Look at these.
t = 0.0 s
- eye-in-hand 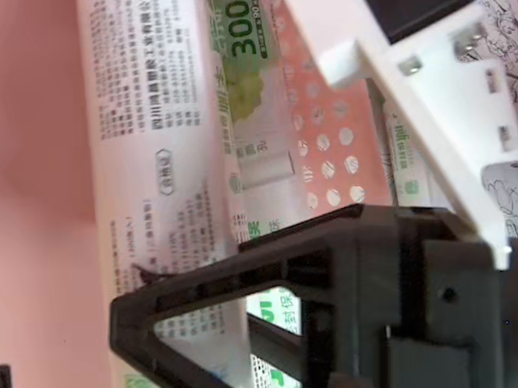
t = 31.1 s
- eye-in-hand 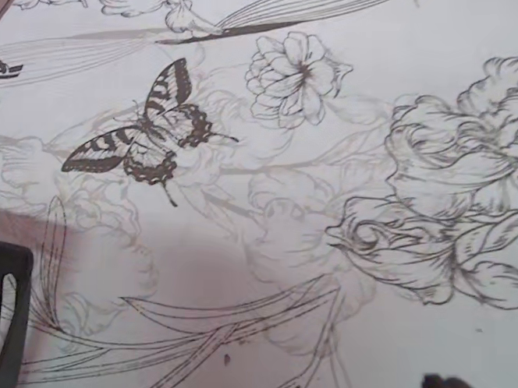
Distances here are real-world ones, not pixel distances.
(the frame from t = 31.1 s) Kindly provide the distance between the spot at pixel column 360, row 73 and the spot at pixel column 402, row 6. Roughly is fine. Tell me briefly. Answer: approx 55mm
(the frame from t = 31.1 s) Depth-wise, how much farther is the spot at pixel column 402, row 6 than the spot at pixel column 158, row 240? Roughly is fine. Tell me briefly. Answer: 64mm farther.
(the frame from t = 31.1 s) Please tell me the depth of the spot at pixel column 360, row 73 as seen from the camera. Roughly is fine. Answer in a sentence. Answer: The spot at pixel column 360, row 73 sits about 290mm away.
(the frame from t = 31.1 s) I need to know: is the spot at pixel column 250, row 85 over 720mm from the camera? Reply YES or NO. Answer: NO.
